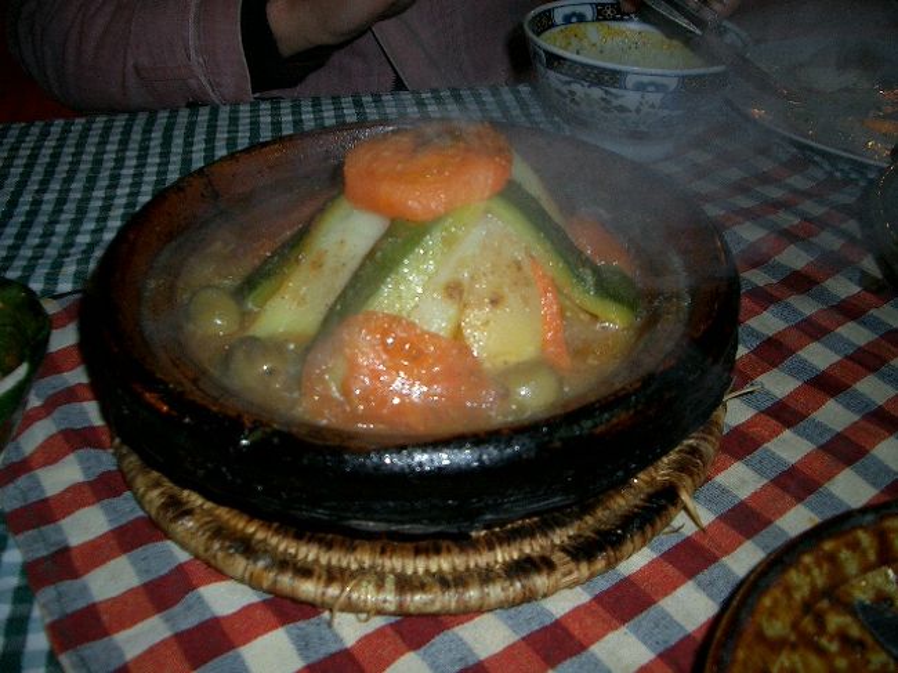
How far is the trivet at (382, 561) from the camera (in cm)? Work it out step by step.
Edge pixels: (116, 462), (724, 431)
Real span ~ 28.7 cm
Apparent span = sqrt((724 - 116)**2 + (462 - 431)**2) = 609 px
Focal length ~ 910 px
Depth = focal length * real span / apparent span = 910 * 28.7 / 609 = 42.9 cm
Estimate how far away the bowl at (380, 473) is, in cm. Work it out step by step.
Edge pixels: (89, 322), (739, 322)
Real span ~ 29.5 cm
Apparent span = 739 - 89 = 650 px
Depth = focal length * real span / apparent span = 910 * 29.5 / 650 = 41.3 cm
